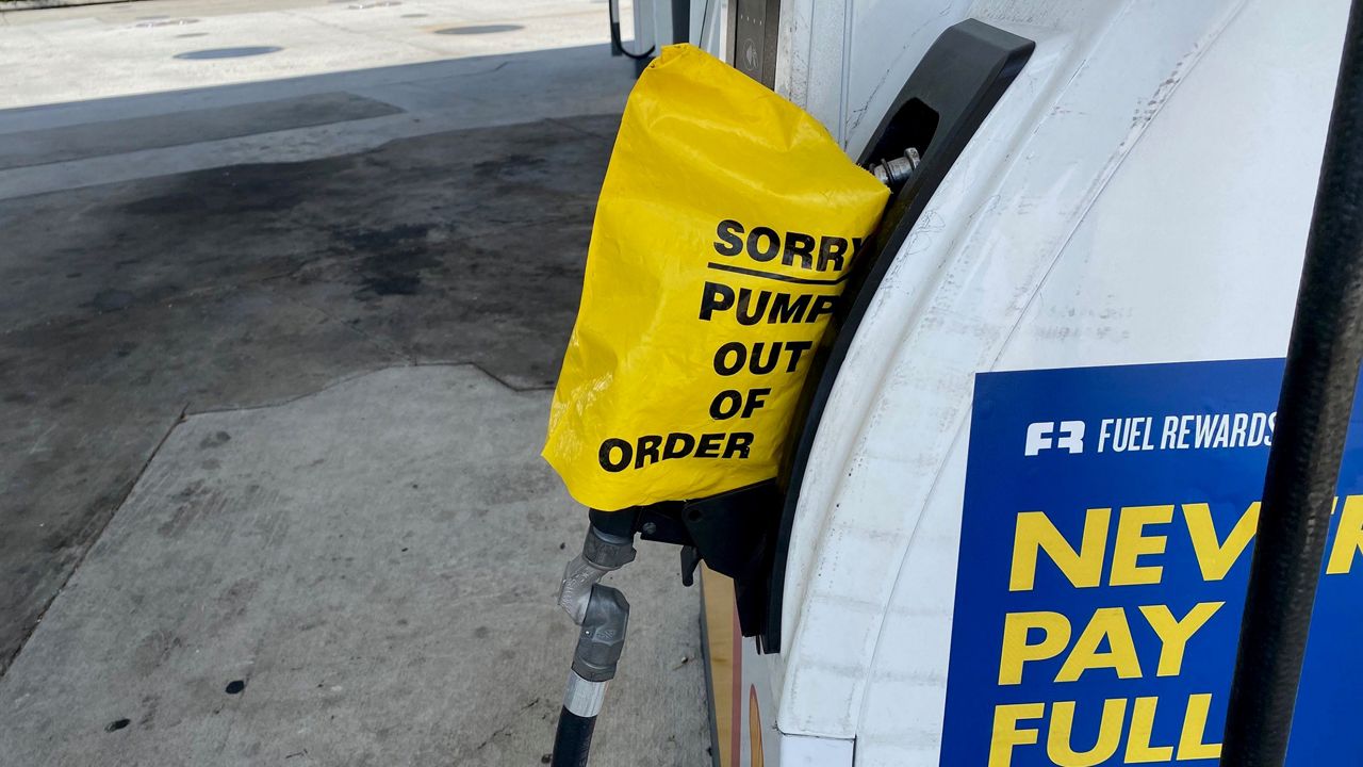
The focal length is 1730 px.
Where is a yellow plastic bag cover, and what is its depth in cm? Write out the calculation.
Position in the image: (704, 287)
Opposite edges: (638, 504), (760, 86)
Span in pixels = sqrt((760 - 638)^2 + (504 - 86)^2) = 435 px
Real span ≈ 24.6 cm
Distance from the camera = focal length * real span / span in pixels = 1730 * 24.6 / 435 = 97.8 cm
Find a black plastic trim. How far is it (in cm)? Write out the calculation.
Position in the image: (957, 112)
Opposite edges: (760, 647), (979, 25)
Span in pixels = sqrt((979 - 760)^2 + (647 - 25)^2) = 659 px
Real span ≈ 37.2 cm
Distance from the camera = focal length * real span / span in pixels = 1730 * 37.2 / 659 = 97.7 cm
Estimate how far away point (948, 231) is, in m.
0.941
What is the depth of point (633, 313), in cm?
97.5
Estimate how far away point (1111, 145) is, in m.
0.912
